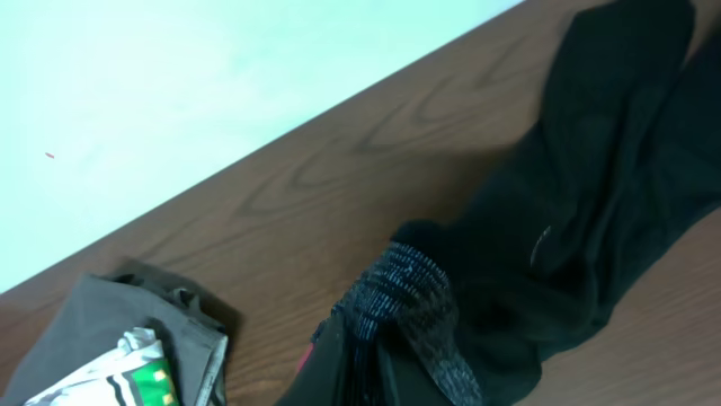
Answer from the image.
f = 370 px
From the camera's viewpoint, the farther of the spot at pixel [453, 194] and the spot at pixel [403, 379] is the spot at pixel [453, 194].
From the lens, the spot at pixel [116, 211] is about 23.5 inches away.
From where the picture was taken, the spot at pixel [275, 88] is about 20.5 inches away.
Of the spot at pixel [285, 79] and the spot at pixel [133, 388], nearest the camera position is the spot at pixel [133, 388].
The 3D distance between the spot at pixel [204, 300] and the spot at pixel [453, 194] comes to 14.4 inches.
